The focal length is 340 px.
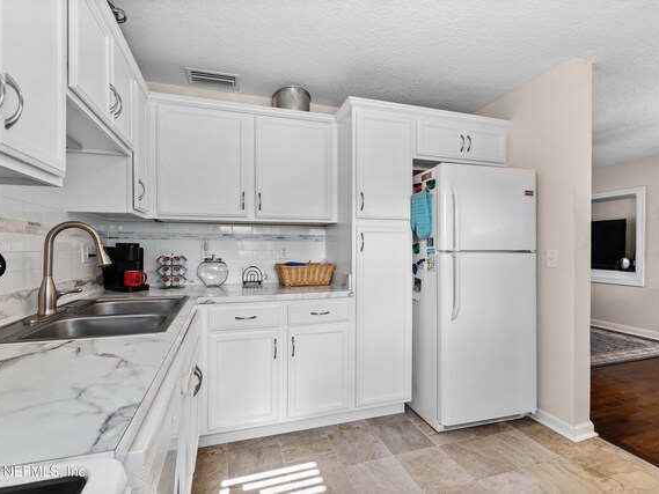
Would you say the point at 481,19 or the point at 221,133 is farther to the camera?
the point at 221,133

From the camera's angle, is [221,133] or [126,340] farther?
[221,133]

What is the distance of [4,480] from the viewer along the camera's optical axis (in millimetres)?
451

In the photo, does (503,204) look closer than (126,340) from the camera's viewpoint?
No

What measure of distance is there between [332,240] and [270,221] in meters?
0.54

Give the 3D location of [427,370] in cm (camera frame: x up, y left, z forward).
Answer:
(-86, -68, 237)

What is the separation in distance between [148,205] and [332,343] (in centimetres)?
152

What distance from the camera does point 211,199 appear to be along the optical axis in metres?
2.35

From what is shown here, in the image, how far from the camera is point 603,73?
2.47 m

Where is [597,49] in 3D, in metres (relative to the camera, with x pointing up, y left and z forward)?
(1.25, -1.69, 2.16)

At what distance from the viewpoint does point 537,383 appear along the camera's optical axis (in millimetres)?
2467

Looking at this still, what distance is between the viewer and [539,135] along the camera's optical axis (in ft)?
8.14

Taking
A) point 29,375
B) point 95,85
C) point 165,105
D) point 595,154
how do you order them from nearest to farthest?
1. point 29,375
2. point 95,85
3. point 165,105
4. point 595,154

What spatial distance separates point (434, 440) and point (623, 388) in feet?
6.52

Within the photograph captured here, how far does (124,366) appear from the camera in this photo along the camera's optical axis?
873mm

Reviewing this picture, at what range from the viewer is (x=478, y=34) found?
2.01 meters

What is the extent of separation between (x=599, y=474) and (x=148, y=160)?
3.22 m

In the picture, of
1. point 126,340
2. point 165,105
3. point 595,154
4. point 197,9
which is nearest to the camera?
point 126,340

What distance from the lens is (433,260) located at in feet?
7.59

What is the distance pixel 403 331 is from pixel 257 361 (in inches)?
40.8

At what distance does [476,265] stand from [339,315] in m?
0.97

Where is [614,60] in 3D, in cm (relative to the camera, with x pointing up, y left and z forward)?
(125, -191, 230)

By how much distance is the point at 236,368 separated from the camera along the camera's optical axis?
6.96ft
